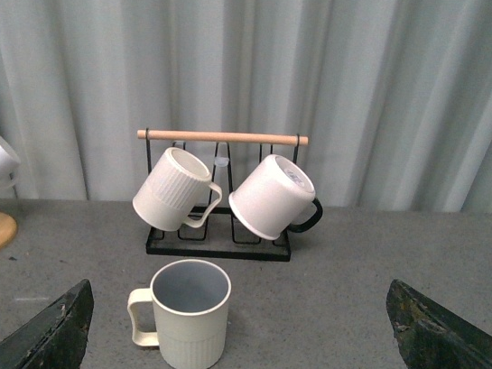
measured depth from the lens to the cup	0.340m
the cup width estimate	0.104m
